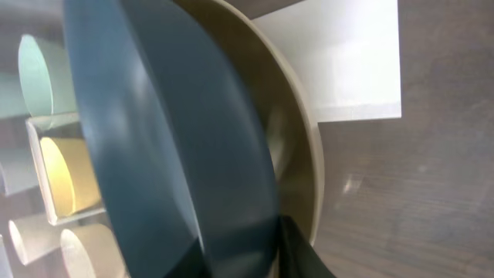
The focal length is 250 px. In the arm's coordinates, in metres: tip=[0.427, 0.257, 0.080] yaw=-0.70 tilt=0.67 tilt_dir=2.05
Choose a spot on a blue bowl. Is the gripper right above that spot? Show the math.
Blue bowl: pixel (177, 139)
Where the gripper would land: (322, 172)
Gap right in the picture ~ -0.003 m
Gap up in the picture ~ 0.039 m
Picture right, in the arm's axes = (cos(yaw), sin(yaw)) = (cos(-0.70), sin(-0.70)) = (0.765, -0.644)
Picture up, in the arm's axes = (-sin(yaw), cos(yaw)) = (0.644, 0.765)
Move = gap right * picture right + gap up * picture up = -0.003 * (0.765, -0.644) + 0.039 * (0.644, 0.765) = (0.023, 0.032) m
Goal = tip + move = (0.427, 0.257) + (0.023, 0.032) = (0.450, 0.289) m
Distance to move = sqrt(0.023**2 + 0.032**2) = 0.039 m
Lined up (within 0.02 m)? 0.039 >= 0.02, so no
